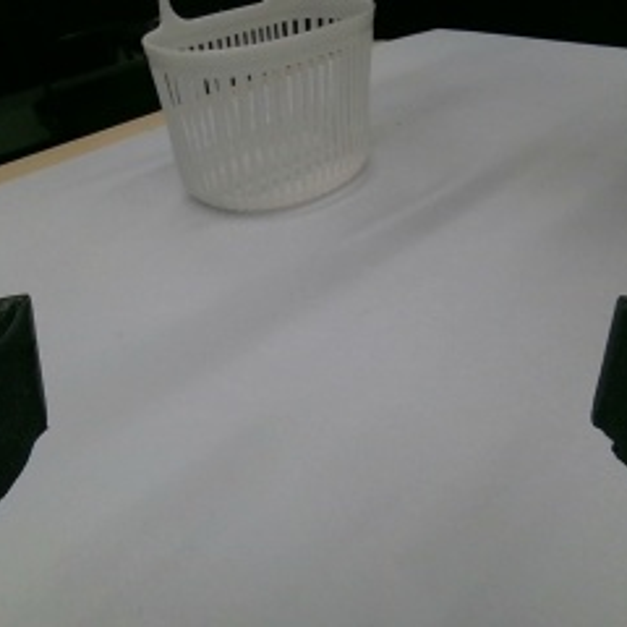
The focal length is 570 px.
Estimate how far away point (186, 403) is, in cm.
22.3
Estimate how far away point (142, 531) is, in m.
0.180
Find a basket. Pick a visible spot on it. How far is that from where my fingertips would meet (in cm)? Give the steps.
Where the fingertips would meet: pixel (330, 323), depth ~ 11.2 cm
Basket: pixel (262, 66), depth ~ 28.8 cm
Ahead = object depth - fingertip depth = 28.8 - 11.2 = 17.6 cm
Right of the fingertips ~ -1.9 cm
Down from the fingertips ~ -12.8 cm
Total distance = sqrt(ahead**2 + right**2 + down**2) = sqrt(17.6**2 + (-1.9)**2 + (-12.8)**2) = 21.8 cm
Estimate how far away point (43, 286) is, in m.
0.302
